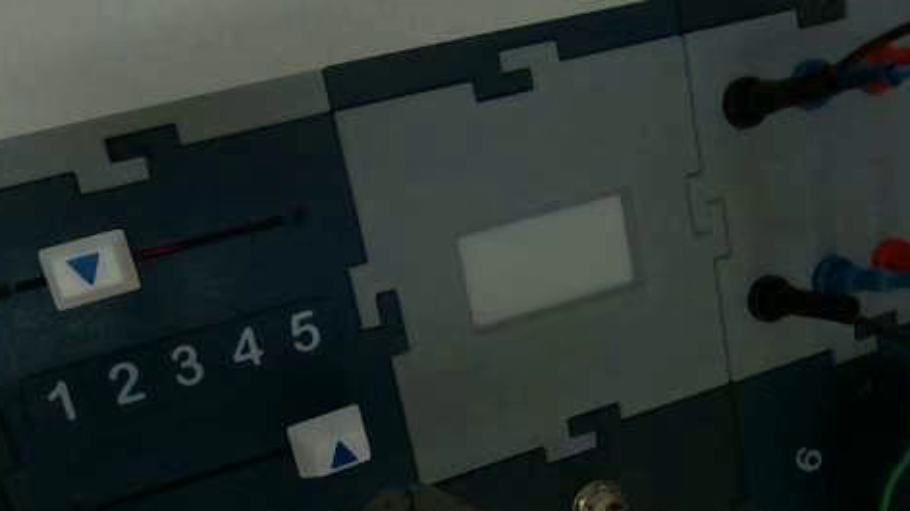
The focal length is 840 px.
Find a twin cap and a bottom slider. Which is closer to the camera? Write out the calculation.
Twin cap: at (85, 268), depth ≈ 17.8 cm
Bottom slider: at (328, 448), depth ≈ 20.0 cm
Compare the depths: 17.8 < 20.0
Closer to the camera: twin cap
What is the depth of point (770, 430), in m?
0.252
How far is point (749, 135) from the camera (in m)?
0.233
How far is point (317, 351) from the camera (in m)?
0.210
